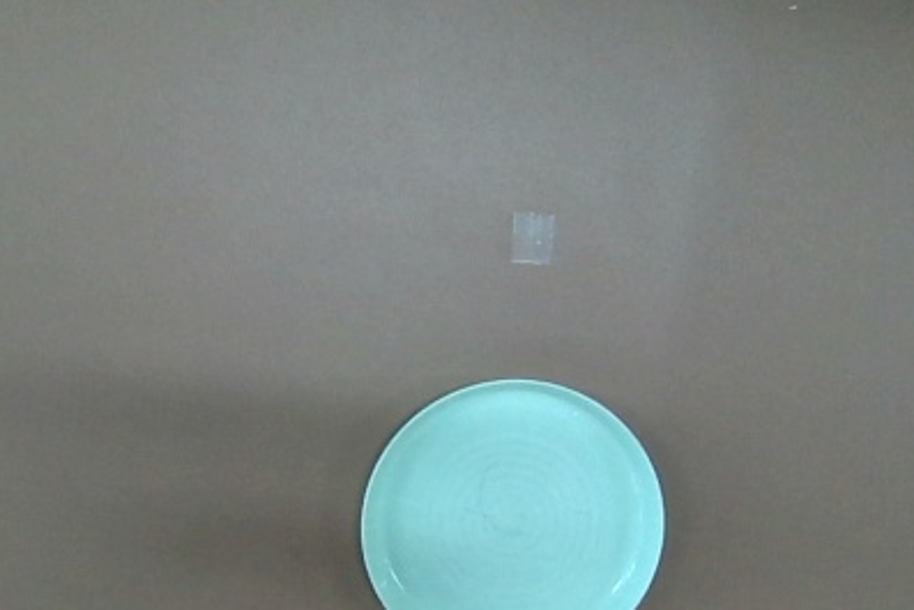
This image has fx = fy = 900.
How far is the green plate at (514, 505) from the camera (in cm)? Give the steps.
Real size ≈ 18.3 cm
Opposite edges: (362, 525), (661, 525)
Size in the image = 661 - 362 = 299 px
Depth = focal length * real size / size in the image = 900 * 18.3 / 299 = 55.1 cm
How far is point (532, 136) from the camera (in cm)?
51.8
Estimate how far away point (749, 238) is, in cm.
52.7
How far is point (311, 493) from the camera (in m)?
0.56
